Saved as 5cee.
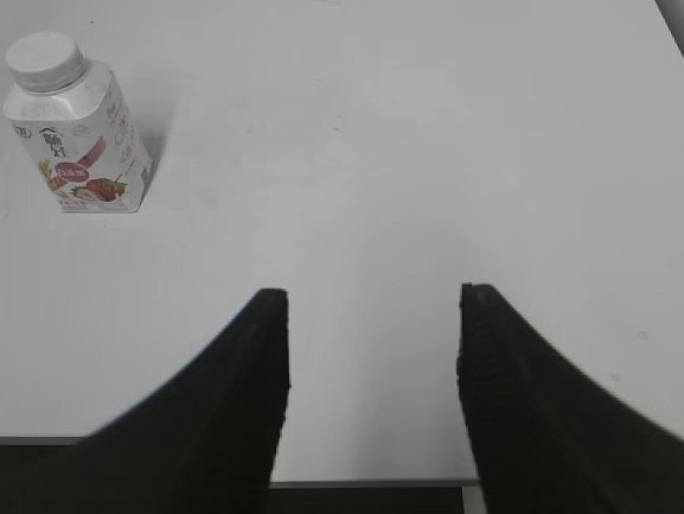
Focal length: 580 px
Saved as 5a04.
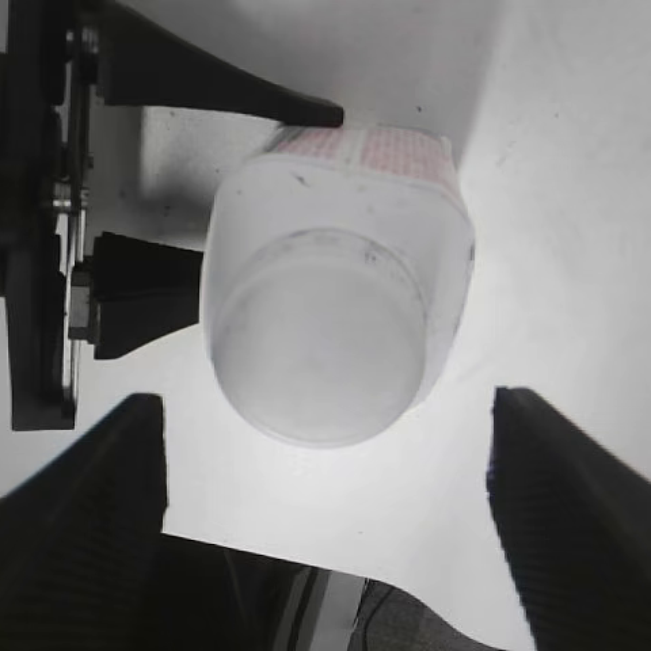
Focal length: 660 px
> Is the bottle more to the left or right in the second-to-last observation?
Left
